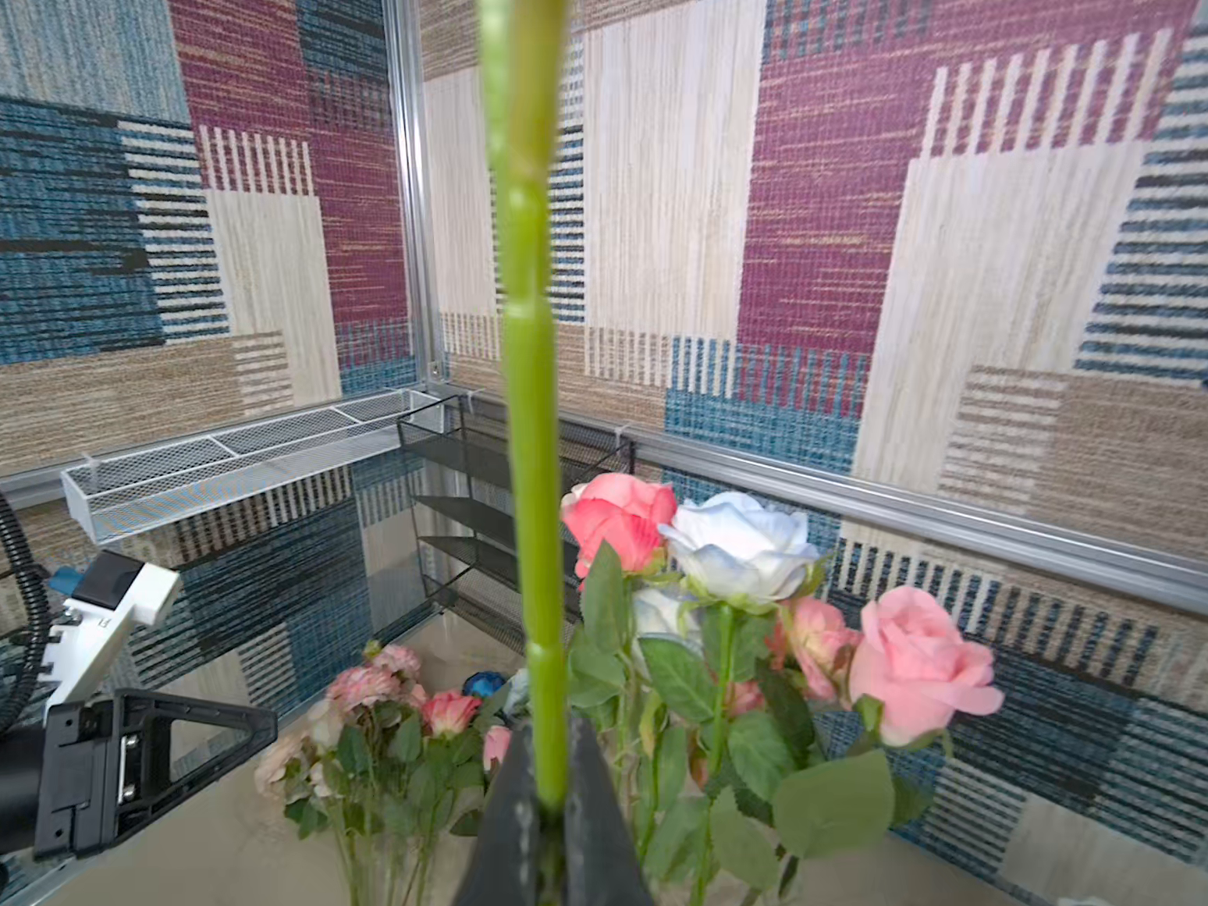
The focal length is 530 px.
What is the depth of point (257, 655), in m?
0.775
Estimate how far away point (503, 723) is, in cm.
70.4
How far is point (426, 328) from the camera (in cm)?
85.4
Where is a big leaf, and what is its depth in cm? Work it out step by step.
Location: (832, 804)
Edge pixels: (775, 823), (893, 790)
Size in the image = √((893 - 775)² + (823 - 790)²) = 123 px
Real size ≈ 5.4 cm
Depth = focal length × real size / size in the image = 530 × 5.4 / 123 = 23.3 cm
